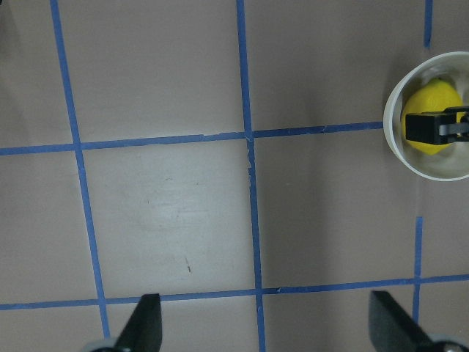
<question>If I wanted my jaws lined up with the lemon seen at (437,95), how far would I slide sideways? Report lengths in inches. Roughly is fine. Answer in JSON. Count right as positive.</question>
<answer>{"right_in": 9}</answer>
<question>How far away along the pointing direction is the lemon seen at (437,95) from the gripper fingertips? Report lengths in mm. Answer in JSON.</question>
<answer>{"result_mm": 268}</answer>
